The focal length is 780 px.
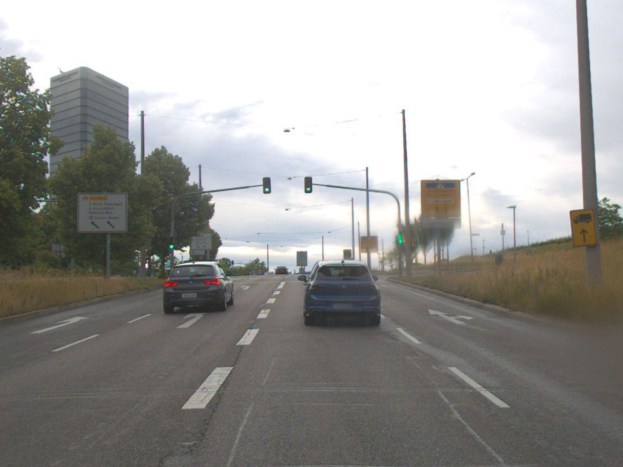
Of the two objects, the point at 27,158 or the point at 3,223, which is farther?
the point at 27,158

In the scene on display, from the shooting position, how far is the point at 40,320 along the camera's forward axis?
74.4 ft

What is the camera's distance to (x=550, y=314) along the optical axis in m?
17.9

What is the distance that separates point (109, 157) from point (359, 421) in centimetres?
3816

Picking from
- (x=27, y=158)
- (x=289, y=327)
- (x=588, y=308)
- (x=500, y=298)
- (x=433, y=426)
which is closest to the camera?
(x=433, y=426)

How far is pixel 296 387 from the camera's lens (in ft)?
30.8

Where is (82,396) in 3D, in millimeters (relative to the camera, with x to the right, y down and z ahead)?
(-2608, 1780, 9090)

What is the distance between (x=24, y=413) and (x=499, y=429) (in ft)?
16.1

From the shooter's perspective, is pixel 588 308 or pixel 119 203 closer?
pixel 588 308

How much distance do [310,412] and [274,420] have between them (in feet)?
1.64

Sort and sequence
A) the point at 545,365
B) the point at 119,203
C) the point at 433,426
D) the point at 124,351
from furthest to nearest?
the point at 119,203 → the point at 124,351 → the point at 545,365 → the point at 433,426

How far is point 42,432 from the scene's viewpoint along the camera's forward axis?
7.37 meters

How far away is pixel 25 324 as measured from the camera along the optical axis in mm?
20850

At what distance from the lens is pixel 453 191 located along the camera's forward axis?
39.0 meters

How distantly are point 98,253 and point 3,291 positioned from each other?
54.1ft

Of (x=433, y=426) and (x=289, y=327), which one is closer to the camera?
(x=433, y=426)

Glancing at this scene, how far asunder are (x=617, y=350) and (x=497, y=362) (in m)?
2.67

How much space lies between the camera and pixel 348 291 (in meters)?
16.8

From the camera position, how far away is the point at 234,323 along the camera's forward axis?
62.4 ft

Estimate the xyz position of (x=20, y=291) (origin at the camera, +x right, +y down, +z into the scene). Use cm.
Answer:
(-939, 178, 2597)

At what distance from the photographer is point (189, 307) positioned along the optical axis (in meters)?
21.6

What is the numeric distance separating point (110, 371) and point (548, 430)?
6.59 metres

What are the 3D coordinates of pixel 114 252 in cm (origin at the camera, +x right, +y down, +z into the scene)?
(-1057, 101, 4292)
